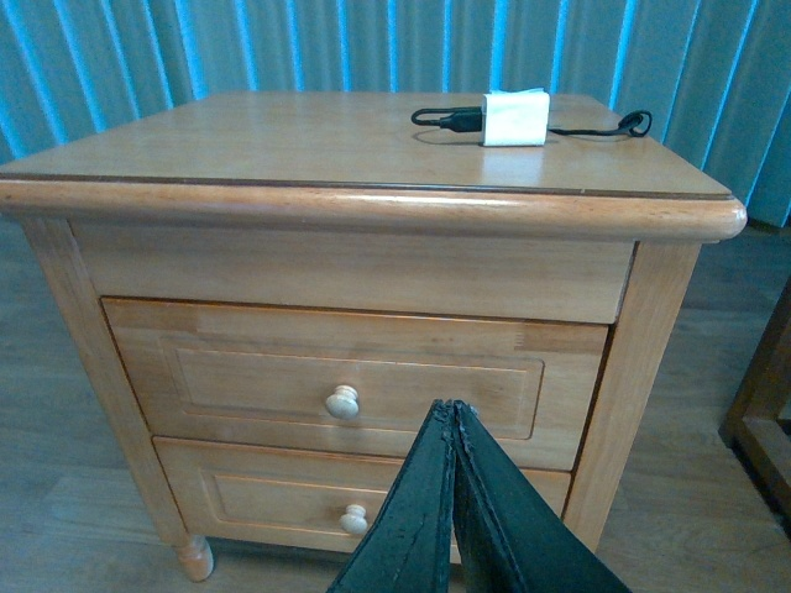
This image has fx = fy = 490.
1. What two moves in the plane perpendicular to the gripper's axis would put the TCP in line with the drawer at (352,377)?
Left: 4.2 centimeters, then down: 16.8 centimeters.
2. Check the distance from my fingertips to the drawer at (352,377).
About 28.1 centimeters.
